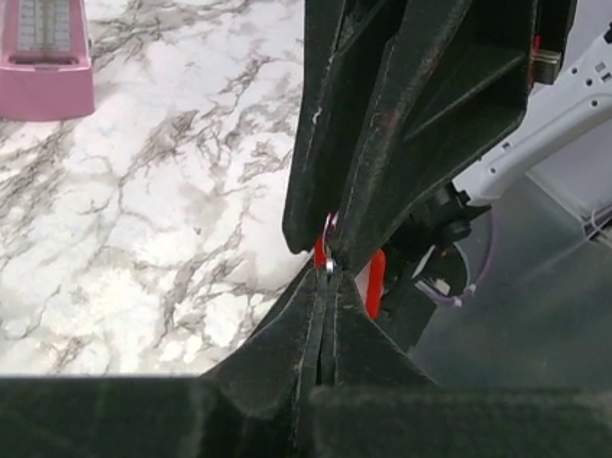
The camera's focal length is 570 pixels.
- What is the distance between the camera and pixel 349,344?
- 9.4 cm.
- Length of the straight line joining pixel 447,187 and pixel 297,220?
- 44.6 cm.
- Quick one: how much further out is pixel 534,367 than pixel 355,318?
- 58.1 cm.
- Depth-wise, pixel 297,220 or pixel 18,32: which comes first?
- Pixel 297,220.
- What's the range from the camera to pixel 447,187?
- 56.8 cm.
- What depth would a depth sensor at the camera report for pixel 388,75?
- 13.2 cm.
